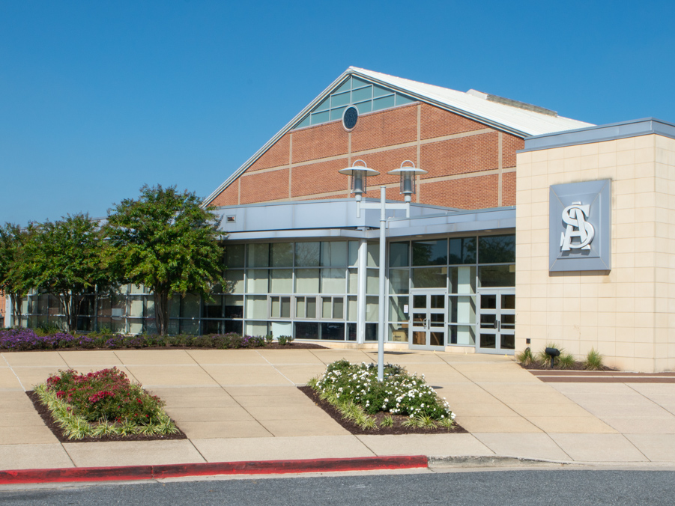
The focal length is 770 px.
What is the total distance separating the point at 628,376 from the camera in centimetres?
1778

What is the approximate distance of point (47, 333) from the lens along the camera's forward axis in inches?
1170

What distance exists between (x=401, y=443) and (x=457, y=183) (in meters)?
25.0

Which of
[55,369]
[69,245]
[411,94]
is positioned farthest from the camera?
[411,94]

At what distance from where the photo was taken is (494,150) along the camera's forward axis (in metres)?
33.6

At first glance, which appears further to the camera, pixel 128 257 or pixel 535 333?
pixel 128 257

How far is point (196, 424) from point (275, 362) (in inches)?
303

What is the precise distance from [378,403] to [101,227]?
70.6 ft

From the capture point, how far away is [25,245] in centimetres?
3225

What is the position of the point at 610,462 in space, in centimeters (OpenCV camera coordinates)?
(391, 301, 1092)

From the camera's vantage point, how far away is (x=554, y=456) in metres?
11.1

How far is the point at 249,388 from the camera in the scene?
1607 cm

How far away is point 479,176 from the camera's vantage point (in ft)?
113

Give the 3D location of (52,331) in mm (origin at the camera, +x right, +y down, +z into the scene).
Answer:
(-11041, 3067, 30175)

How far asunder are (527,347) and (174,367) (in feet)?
29.8

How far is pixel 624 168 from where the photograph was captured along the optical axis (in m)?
19.0

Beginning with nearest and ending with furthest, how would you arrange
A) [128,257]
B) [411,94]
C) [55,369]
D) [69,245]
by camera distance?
[55,369] → [128,257] → [69,245] → [411,94]

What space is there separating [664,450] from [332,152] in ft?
105

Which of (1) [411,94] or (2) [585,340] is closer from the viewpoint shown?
(2) [585,340]

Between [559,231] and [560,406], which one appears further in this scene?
[559,231]

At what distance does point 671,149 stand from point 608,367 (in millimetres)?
5696

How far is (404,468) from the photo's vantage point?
10.4 m

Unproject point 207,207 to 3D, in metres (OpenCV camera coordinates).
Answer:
(-4.75, -1.66, 28.38)
